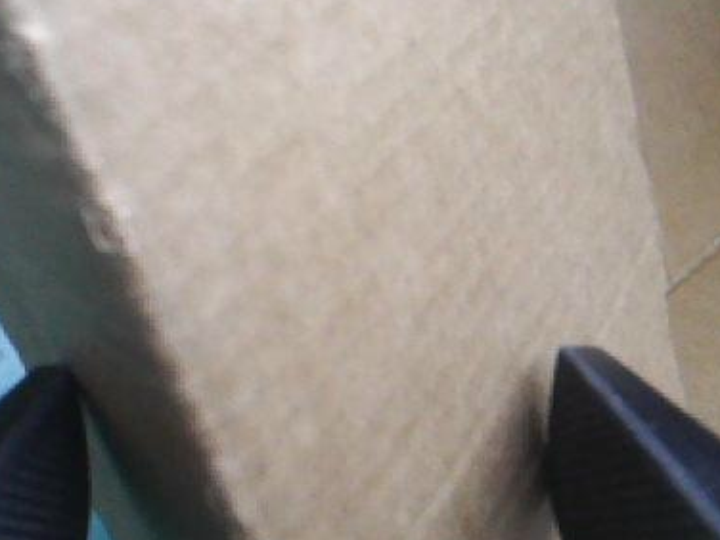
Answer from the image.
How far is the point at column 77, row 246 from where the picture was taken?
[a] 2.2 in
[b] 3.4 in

[b] 3.4 in

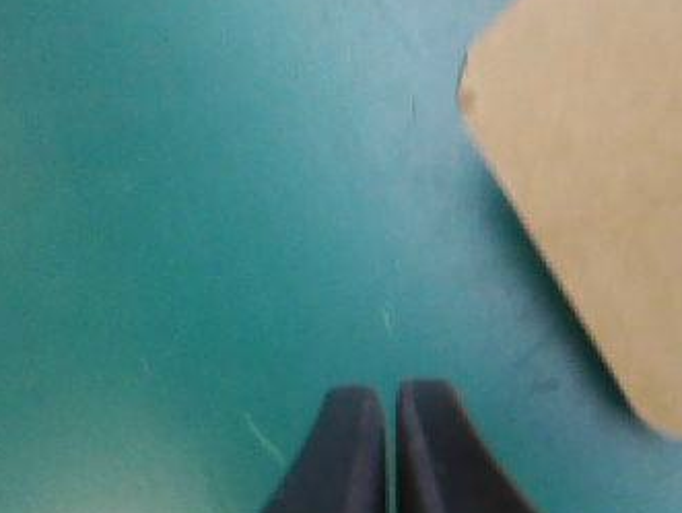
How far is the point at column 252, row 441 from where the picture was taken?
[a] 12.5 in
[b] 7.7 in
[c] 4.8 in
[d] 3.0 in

[a] 12.5 in

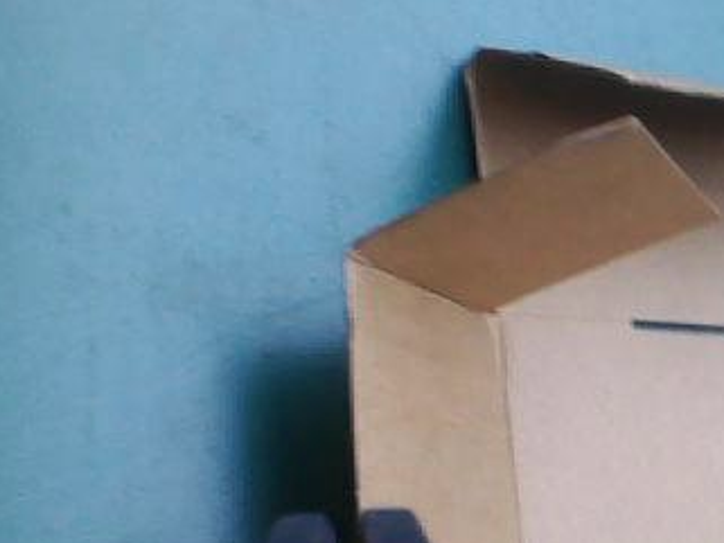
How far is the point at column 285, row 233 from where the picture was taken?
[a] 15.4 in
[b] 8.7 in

[a] 15.4 in

